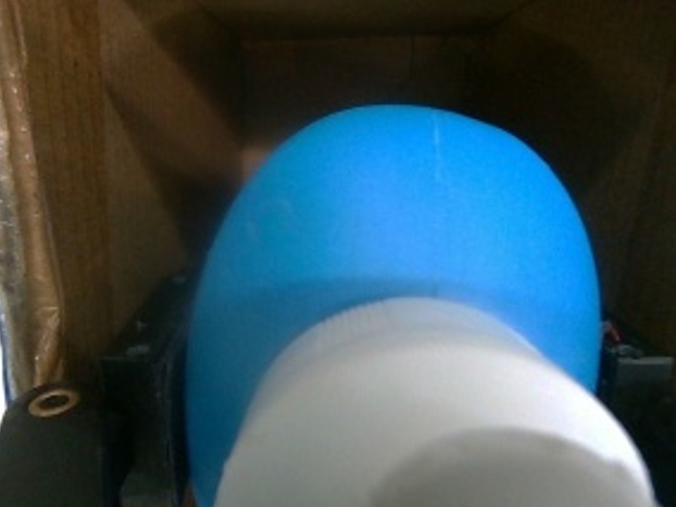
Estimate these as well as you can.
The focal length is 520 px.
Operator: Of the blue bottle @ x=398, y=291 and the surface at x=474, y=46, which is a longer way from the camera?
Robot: surface at x=474, y=46
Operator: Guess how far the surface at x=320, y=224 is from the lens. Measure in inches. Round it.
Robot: 3
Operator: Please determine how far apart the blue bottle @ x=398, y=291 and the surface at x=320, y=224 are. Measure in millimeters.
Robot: 14
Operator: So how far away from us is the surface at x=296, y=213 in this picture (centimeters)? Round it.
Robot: 7
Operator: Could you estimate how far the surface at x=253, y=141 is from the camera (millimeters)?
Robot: 220
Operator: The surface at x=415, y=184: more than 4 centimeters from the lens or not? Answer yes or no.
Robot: yes
